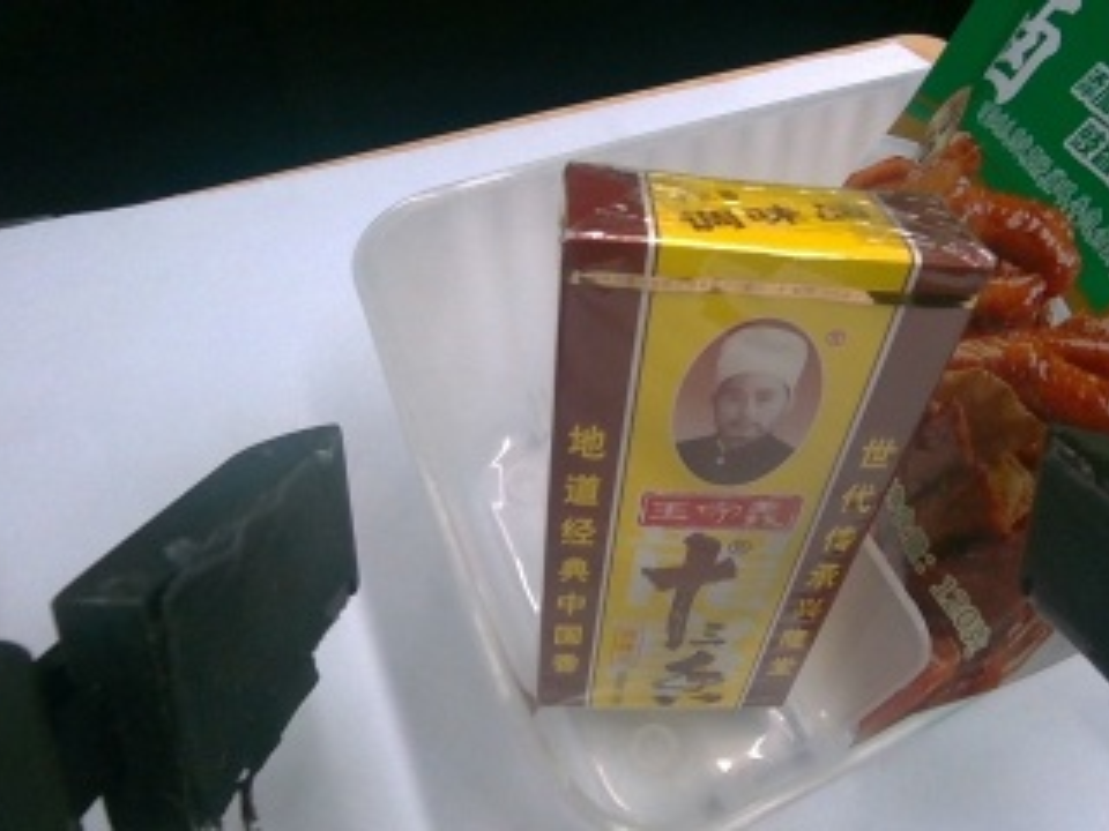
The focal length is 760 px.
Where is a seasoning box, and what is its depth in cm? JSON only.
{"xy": [764, 309], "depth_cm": 10.4}
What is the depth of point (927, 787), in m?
0.181
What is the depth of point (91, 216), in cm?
32.7
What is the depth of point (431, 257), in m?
0.186
